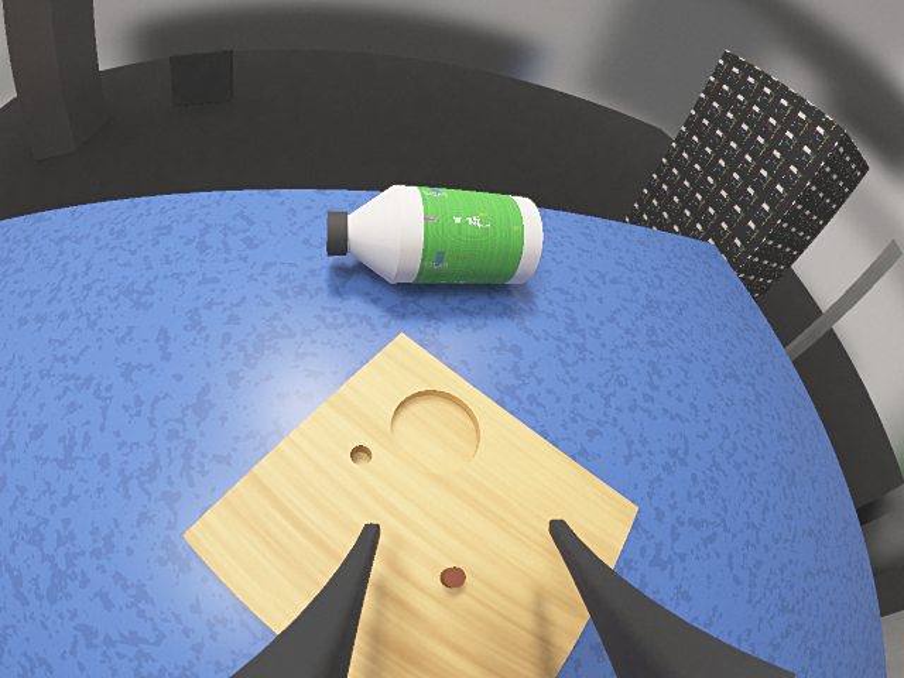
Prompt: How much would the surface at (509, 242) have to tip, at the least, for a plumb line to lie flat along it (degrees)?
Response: about 36°

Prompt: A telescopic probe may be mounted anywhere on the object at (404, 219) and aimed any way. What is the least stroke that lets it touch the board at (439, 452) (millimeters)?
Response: about 38 millimetres

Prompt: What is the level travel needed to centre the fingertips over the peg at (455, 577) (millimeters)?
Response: about 18 millimetres

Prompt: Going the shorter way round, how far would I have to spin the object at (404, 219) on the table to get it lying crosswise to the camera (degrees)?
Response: about 13°

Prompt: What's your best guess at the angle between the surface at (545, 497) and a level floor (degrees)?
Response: about 0°

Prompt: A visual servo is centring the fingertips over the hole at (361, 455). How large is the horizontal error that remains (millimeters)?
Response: about 59 millimetres

